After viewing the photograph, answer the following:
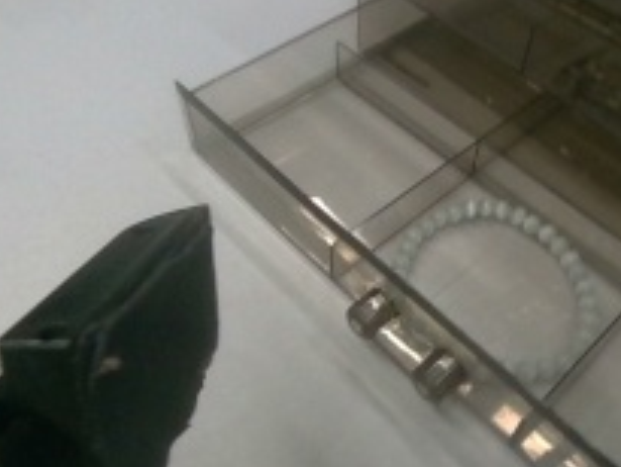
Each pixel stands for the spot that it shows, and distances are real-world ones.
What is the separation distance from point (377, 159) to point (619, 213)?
8.9 centimetres

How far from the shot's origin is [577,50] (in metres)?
0.19

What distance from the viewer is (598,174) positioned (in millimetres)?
230

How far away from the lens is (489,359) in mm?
156

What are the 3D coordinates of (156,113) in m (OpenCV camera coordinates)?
(-0.058, -0.046, 0.258)

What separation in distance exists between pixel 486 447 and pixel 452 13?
14.3cm

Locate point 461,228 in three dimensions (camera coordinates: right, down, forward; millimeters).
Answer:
(52, -2, 220)

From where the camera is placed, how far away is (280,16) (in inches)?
11.77

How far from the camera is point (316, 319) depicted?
19.9 centimetres

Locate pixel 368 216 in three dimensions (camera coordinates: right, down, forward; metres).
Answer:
(0.020, -0.006, 0.224)

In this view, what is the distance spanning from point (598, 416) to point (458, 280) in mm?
57

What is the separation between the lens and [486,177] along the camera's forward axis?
0.23 m

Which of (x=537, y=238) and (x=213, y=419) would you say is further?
(x=537, y=238)

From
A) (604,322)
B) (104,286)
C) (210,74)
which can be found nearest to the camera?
(104,286)

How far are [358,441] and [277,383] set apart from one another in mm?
28

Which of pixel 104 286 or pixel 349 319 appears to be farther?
pixel 349 319

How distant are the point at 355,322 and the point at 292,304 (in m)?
0.03

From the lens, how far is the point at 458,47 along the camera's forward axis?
0.23 metres

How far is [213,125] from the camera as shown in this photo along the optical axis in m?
0.21

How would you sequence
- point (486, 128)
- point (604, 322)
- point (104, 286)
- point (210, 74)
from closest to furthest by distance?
point (104, 286) → point (604, 322) → point (486, 128) → point (210, 74)

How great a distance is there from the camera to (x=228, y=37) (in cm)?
28.9

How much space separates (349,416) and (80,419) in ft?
0.40
